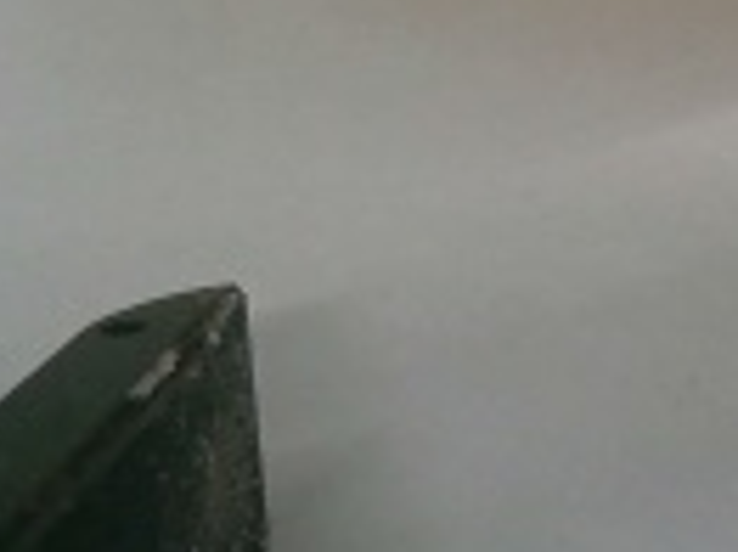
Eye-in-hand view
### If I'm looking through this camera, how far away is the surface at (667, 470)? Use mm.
About 103 millimeters.

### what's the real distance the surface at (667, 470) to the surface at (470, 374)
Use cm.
About 2.0 centimeters.

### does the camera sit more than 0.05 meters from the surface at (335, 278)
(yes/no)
Yes.

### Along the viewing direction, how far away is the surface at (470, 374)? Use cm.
About 11.0 centimeters.

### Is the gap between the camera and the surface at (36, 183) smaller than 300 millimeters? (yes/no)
Yes.

